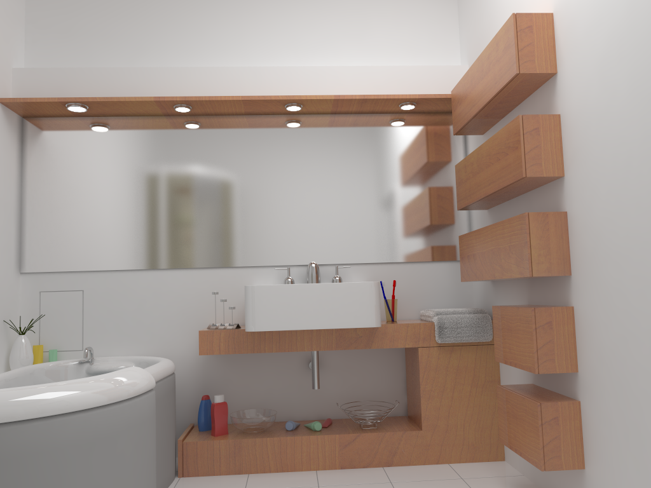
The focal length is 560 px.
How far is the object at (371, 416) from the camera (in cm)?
298.3
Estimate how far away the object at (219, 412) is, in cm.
290.1
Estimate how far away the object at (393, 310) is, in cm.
309.8
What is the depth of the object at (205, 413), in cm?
301.0
